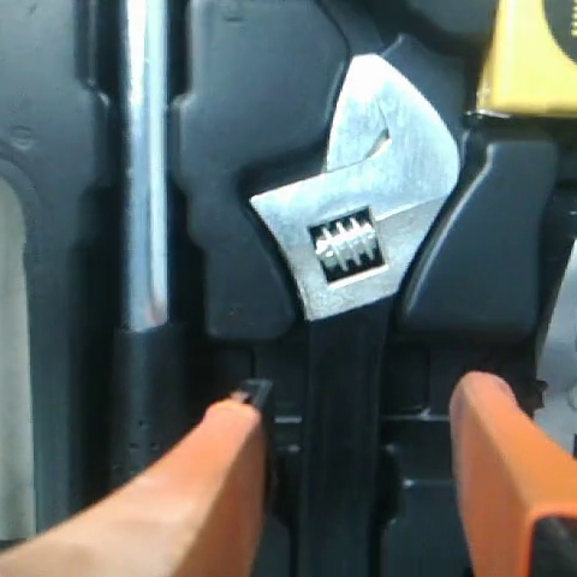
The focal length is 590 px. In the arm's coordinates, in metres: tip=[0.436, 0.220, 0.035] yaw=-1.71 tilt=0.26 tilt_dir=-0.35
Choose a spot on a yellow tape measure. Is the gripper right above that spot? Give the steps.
Yellow tape measure: pixel (563, 57)
Spot straight below the gripper: (361, 386)
Error right in the picture: about 0.044 m
Error up in the picture: about 0.077 m
Picture right, in the arm's axes = (cos(yaw), sin(yaw)) = (cos(-1.71), sin(-1.71)) = (-0.139, -0.990)
Picture up, in the arm's axes = (-sin(yaw), cos(yaw)) = (0.990, -0.139)
Move = error right * picture right + error up * picture up = 0.044 * (-0.139, -0.990) + 0.077 * (0.990, -0.139) = (0.070, -0.054) m
Goal = tip + move = (0.436, 0.220) + (0.070, -0.054) = (0.506, 0.166) m
Distance to move = sqrt(0.070^2 + (-0.054)^2) = 0.088 m
Lined up (within 0.02 m)? 0.088 >= 0.02, so no
